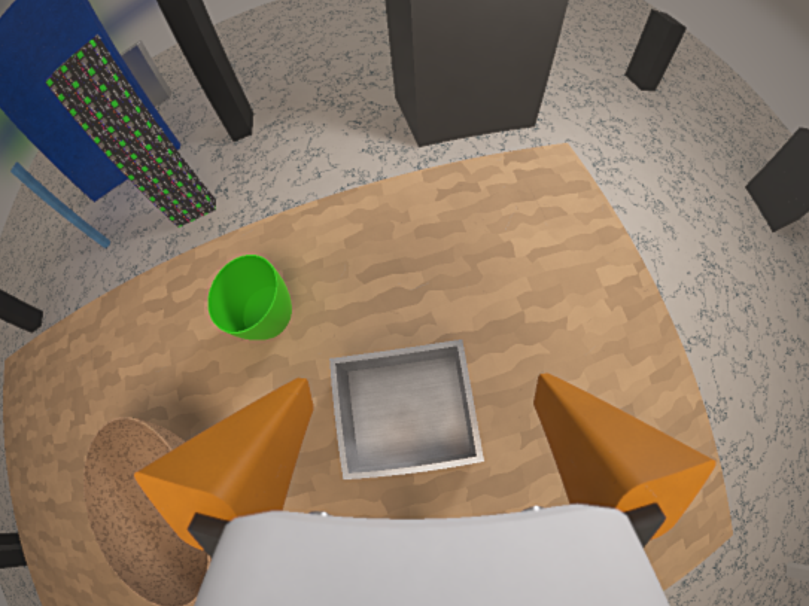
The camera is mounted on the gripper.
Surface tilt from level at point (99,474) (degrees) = 81
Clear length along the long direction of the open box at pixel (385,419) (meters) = 0.102
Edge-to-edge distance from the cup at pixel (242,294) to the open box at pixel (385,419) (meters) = 0.068
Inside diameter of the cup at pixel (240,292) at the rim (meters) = 0.076
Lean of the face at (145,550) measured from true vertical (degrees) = 29
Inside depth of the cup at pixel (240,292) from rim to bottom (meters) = 0.056
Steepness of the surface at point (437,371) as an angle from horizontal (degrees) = 0
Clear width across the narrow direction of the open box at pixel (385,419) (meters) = 0.091
